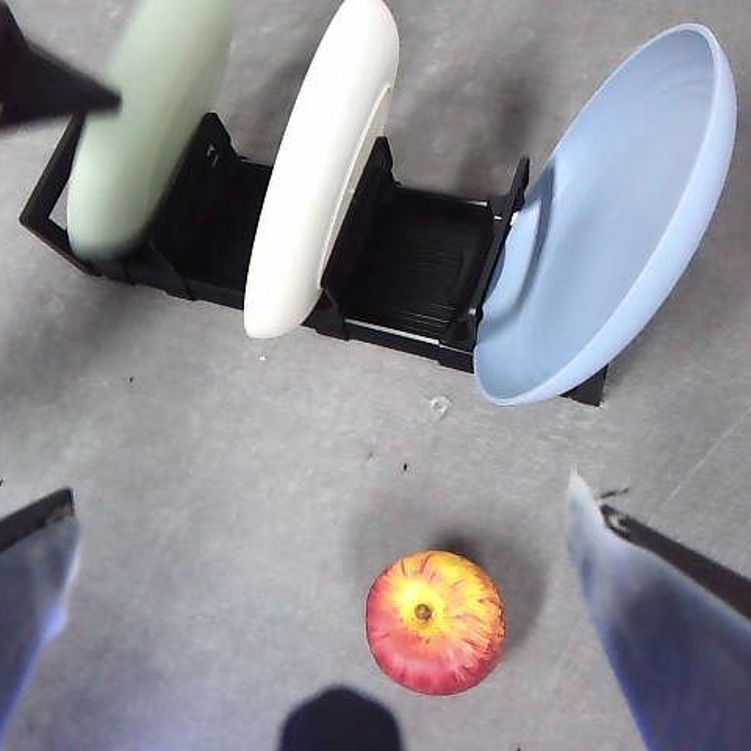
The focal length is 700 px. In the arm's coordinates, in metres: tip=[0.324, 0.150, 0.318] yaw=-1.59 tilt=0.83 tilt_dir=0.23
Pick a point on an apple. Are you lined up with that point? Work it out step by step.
Apple: pixel (437, 621)
Spot straight below the gripper: (451, 624)
Offset right in the picture: about -0.007 m
Offset up in the picture: about 0.001 m
Picture right, in the arm's axes = (cos(yaw), sin(yaw)) = (cos(-1.59), sin(-1.59)) = (-0.019, -1.000)
Picture up, in the arm's axes = (-sin(yaw), cos(yaw)) = (1.000, -0.019)
Move = offset right * picture right + offset up * picture up = -0.007 * (-0.019, -1.000) + 0.001 * (1.000, -0.019) = (0.001, 0.007) m
Target = tip + move = (0.324, 0.150) + (0.001, 0.007) = (0.325, 0.157) m
Length of the move = sqrt(0.001^2 + 0.007^2) = 0.007 m
Lined up (within 0.02 m)? 0.007 < 0.02, so yes
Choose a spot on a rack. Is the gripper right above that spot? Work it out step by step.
Rack: pixel (396, 266)
Spot straight below the gripper: (451, 624)
Offset right in the picture: about -0.026 m
Offset up in the picture: about 0.236 m
Picture right, in the arm's axes = (cos(yaw), sin(yaw)) = (cos(-1.59), sin(-1.59)) = (-0.019, -1.000)
Picture up, in the arm's axes = (-sin(yaw), cos(yaw)) = (1.000, -0.019)
Move = offset right * picture right + offset up * picture up = -0.026 * (-0.019, -1.000) + 0.236 * (1.000, -0.019) = (0.236, 0.022) m
Target = tip + move = (0.324, 0.150) + (0.236, 0.022) = (0.560, 0.172) m
Length of the move = sqrt(0.236^2 + 0.022^2) = 0.237 m
Lined up (within 0.02 m)? 0.237 >= 0.02, so no
